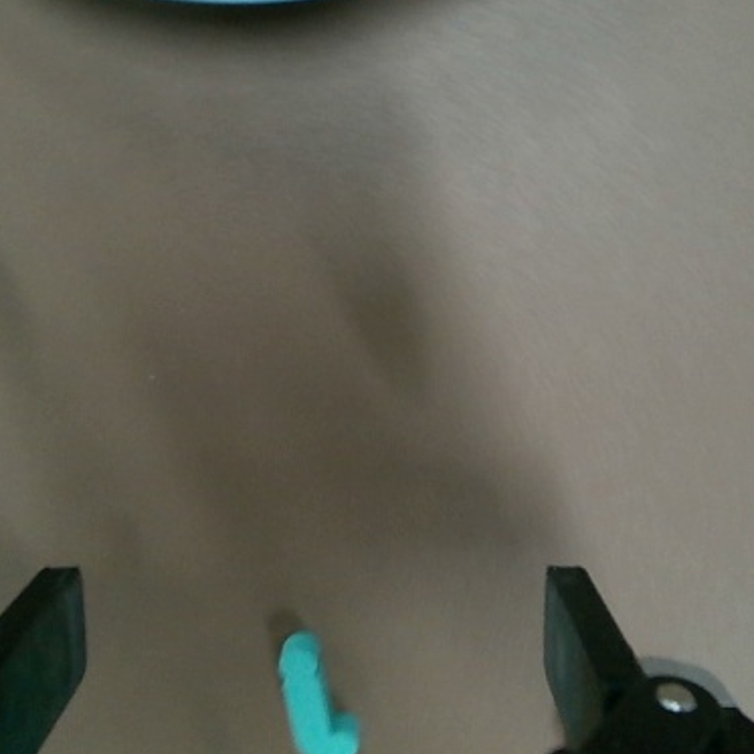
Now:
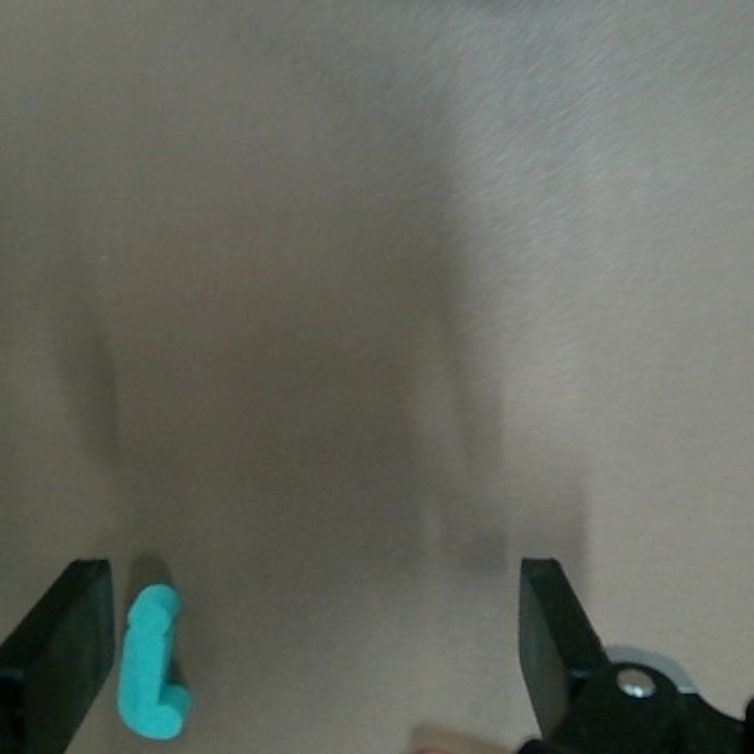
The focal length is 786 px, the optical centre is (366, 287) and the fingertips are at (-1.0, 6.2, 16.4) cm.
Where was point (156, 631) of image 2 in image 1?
[308, 673]
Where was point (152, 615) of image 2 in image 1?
[300, 660]
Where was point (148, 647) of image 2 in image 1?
[306, 688]
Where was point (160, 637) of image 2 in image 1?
[313, 677]
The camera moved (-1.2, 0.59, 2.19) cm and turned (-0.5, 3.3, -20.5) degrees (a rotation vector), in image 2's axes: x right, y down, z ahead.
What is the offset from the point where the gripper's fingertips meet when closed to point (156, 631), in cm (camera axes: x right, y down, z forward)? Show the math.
Same point in image 1: (308, 673)
Lens distortion: small
Corrected for the turn = (308, 673) rotated by (0.5, -3.3, 20.5) degrees = (132, 616)
Shift in x = 132 - 156 = -24 px
Pixels from centre = 132 - 366 = -234 px
Depth = (focal length · move right - pixels from centre · move ahead) / shift = (786 · (-1.2) - (-234) · 2.19) / (-24) = (-943.2 - (-512.46)) / (-24) = -430.74 / (-24) = 17.9 cm
Right of the camera = (x - centre x) · depth / focal length = (156 - 366) · 17.9 / 786 = -4.8 cm
Down from the camera = (y - centre y) · depth / focal length = (631 - 287) · 17.9 / 786 = 7.8 cm
From the fingertips = (right, down, depth) - fingertips = (-4.8, 7.8, 17.9) - (-1.0, 6.2, 16.4) = (-3.8, 1.6, 1.5) cm
Would closing now pinch that exact spot? maybe
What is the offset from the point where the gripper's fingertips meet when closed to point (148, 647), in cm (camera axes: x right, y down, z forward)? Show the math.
Same point in image 1: (306, 688)
Lens distortion: small
Corrected for the turn = (306, 688) rotated by (0.5, -3.3, 20.5) degrees = (125, 629)
Shift in x = 125 - 148 = -23 px
Pixels from centre = 125 - 366 = -241 px
Depth = (focal length · move right - pixels from centre · move ahead) / shift = (786 · (-1.2) - (-241) · 2.19) / (-23) = (-943.2 - (-527.79)) / (-23) = -415.41 / (-23) = 18.1 cm
Right of the camera = (x - centre x) · depth / focal length = (148 - 366) · 18.1 / 786 = -5.0 cm
Down from the camera = (y - centre y) · depth / focal length = (647 - 287) · 18.1 / 786 = 8.3 cm
From the fingertips = (right, down, depth) - fingertips = (-5.0, 8.3, 18.1) - (-1.0, 6.2, 16.4) = (-4.0, 2.1, 1.7) cm
Would closing now pinch that exact spot? no
